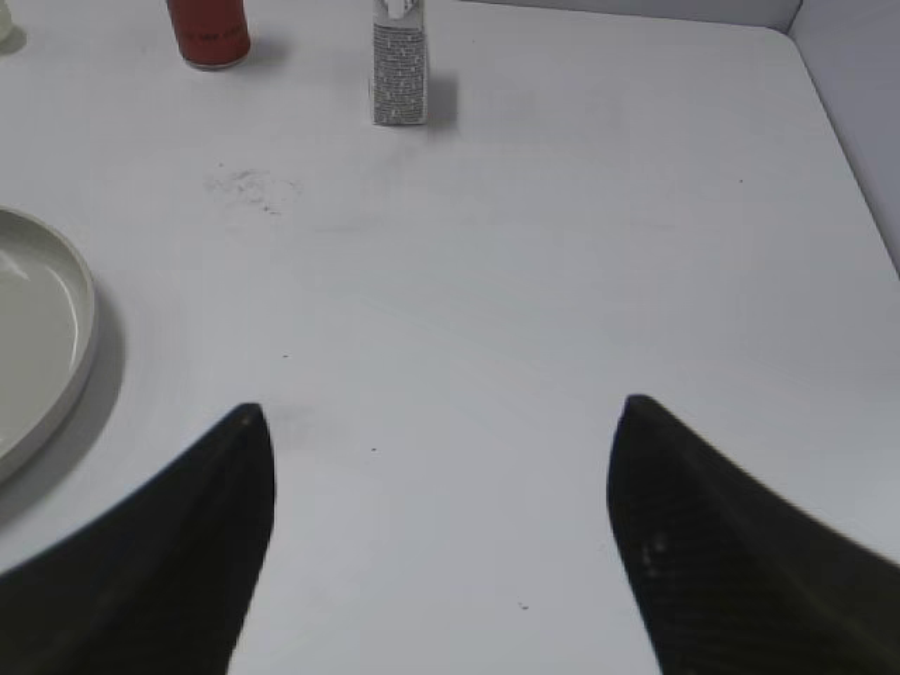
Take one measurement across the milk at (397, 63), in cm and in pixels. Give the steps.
Real span ≈ 3.8 cm
Edges: (373, 63), (428, 63)
Span in pixels = 428 - 373 = 55 px
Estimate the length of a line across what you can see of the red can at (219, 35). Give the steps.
Real span ≈ 5.4 cm
Edges: (175, 35), (248, 35)
Span in pixels = 248 - 175 = 73 px
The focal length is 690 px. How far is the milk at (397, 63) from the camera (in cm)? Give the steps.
Depth = focal length × real span / span in pixels = 690 × 3.8 / 55 = 47.7 cm
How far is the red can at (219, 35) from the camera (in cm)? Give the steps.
Depth = focal length × real span / span in pixels = 690 × 5.4 / 73 = 51.0 cm
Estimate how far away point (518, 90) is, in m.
0.541
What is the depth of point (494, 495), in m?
0.329
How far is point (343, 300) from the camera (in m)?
0.402
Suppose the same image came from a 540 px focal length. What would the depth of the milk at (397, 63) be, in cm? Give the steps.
Depth = focal length × real span / span in pixels = 540 × 3.8 / 55 = 37.3 cm
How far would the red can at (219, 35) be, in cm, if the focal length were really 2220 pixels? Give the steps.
Depth = focal length × real span / span in pixels = 2220 × 5.4 / 73 = 164.2 cm
